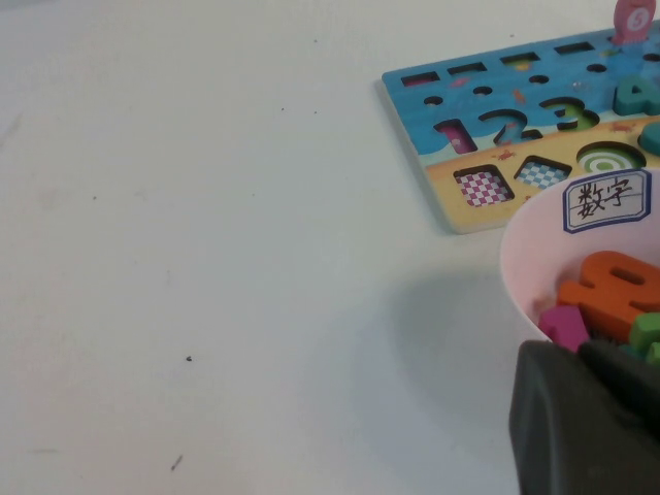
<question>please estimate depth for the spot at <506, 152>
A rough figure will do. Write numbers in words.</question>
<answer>fourteen inches</answer>
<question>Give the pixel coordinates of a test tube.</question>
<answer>not in this picture</answer>
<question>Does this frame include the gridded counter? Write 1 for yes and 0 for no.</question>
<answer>0</answer>
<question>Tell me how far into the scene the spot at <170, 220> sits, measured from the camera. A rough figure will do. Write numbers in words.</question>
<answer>fourteen inches</answer>
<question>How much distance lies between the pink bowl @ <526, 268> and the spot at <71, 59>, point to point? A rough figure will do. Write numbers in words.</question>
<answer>eighteen inches</answer>
